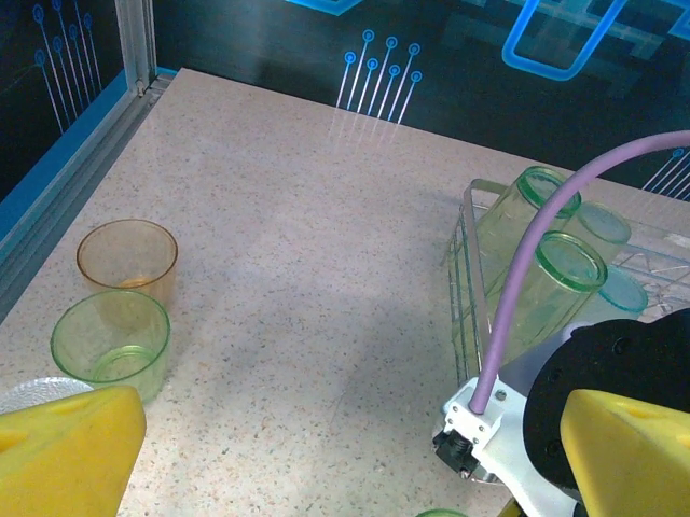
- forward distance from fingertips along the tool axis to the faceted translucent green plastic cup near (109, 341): 21 centimetres
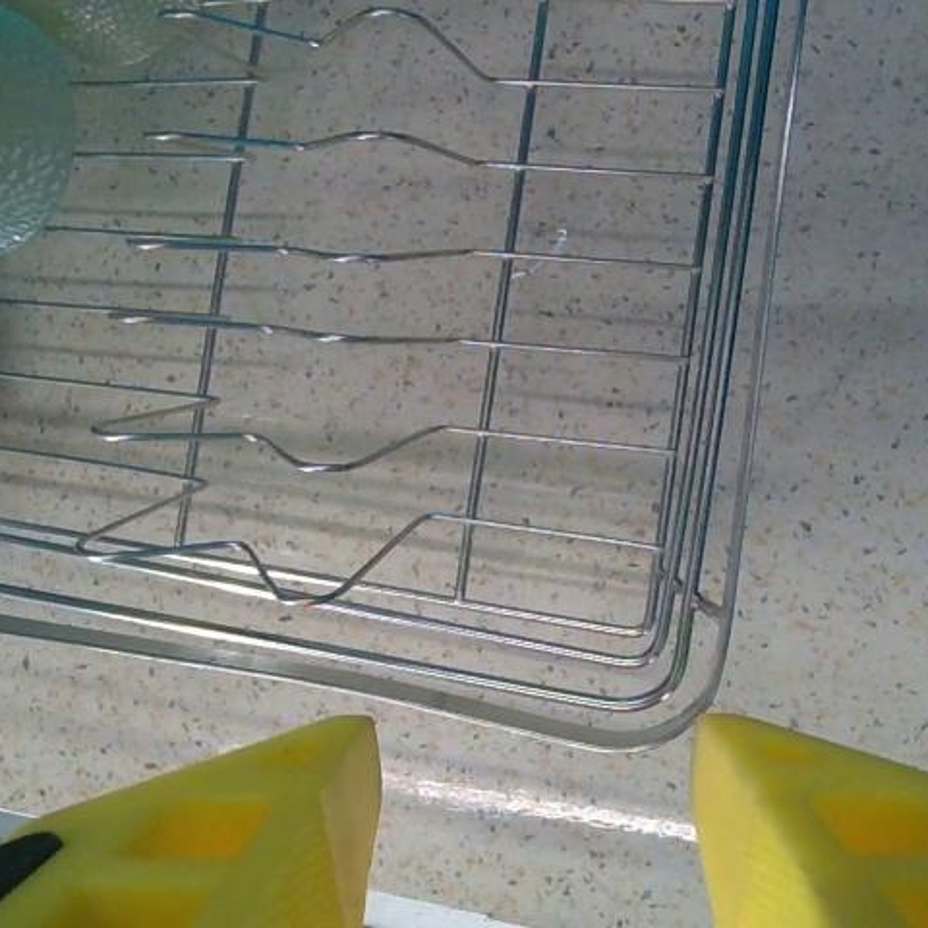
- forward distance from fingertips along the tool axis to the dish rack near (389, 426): 20 centimetres
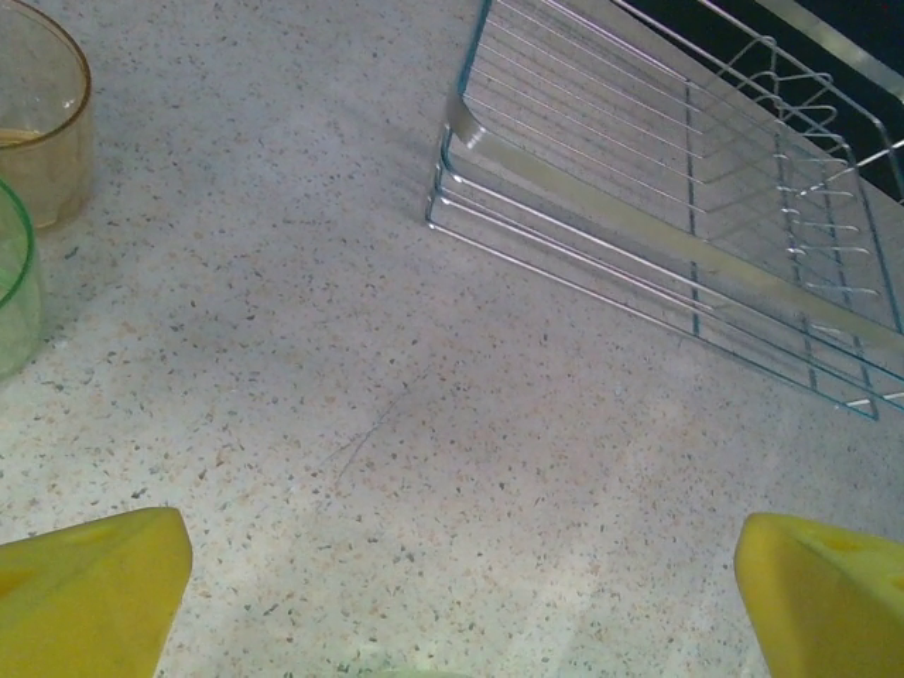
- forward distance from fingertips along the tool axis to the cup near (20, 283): 9 centimetres
